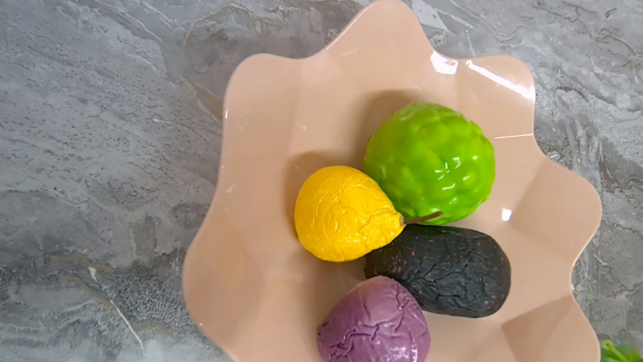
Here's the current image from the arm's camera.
Which image half, right or left, should the arm drop a lid in so it is on the other side from the dark pebbled avocado? left
If the small yellow plastic fruit at column 346, row 217 and the dark pebbled avocado were both pushed rightward across the camera's view, which of the dark pebbled avocado or the small yellow plastic fruit at column 346, row 217 would be in the lead? the dark pebbled avocado
If you convert top-origin pixel y to y-up coordinates using y' = height - y, which has the larger y', the dark pebbled avocado or the bumpy bright-green ball? the bumpy bright-green ball
